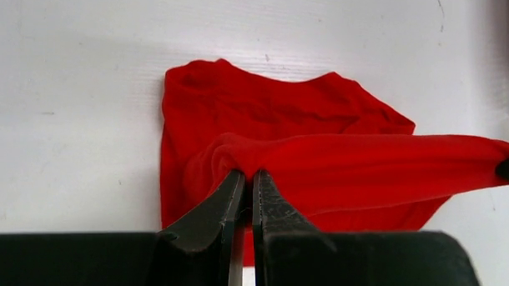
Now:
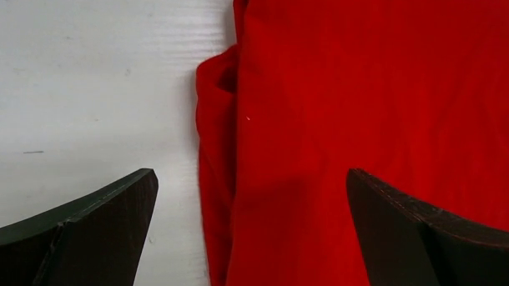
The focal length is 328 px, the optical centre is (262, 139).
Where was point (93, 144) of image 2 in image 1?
[88, 110]
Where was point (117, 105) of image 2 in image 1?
[107, 86]
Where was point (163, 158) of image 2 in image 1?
[135, 124]
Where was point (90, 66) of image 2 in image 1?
[92, 60]
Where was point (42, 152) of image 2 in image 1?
[54, 112]
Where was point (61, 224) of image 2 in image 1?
on the gripper
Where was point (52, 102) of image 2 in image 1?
[65, 80]
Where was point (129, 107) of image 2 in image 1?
[115, 88]
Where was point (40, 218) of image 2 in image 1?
on the gripper
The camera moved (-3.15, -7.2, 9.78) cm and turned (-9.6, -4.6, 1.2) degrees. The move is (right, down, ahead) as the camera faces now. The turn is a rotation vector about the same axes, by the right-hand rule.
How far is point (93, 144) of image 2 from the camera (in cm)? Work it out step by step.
Match in image 1: (88, 110)
Lens distortion: small
With the camera's turn undone = (88, 110) rotated by (9.6, 4.6, -1.2) degrees = (115, 59)
Shift in y = 59 - 144 = -85 px
Pixels from centre = 59 - 139 = -80 px
Depth = (focal length * move down - pixels from centre * move ahead) / shift = (328 * (-7.2) - (-80) * 9.78) / (-85) = (-2361.6 - (-782.4)) / (-85) = -1579.2 / (-85) = 18.6 cm
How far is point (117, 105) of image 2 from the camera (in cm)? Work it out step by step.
Match in image 1: (107, 86)
Lens distortion: small
With the camera's turn undone = (107, 86) rotated by (9.6, 4.6, -1.2) degrees = (131, 33)
Shift in y = 33 - 105 = -72 px
Pixels from centre = 33 - 139 = -106 px
Depth = (focal length * move down - pixels from centre * move ahead) / shift = (328 * (-7.2) - (-106) * 9.78) / (-72) = (-2361.6 - (-1036.68)) / (-72) = -1324.92 / (-72) = 18.4 cm
